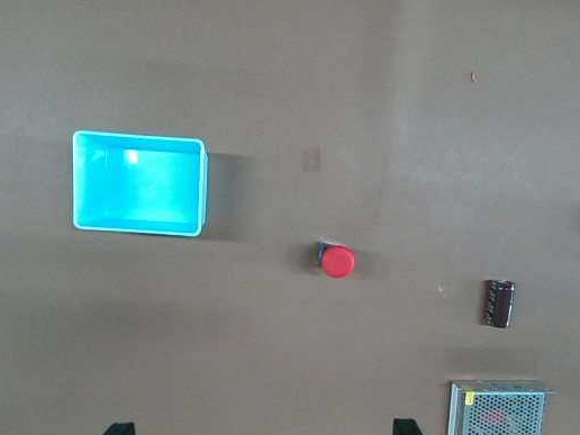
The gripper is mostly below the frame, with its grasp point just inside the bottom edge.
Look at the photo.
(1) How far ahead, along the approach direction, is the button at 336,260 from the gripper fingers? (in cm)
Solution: 34.7 cm ahead.
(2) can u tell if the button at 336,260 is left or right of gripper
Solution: Right!
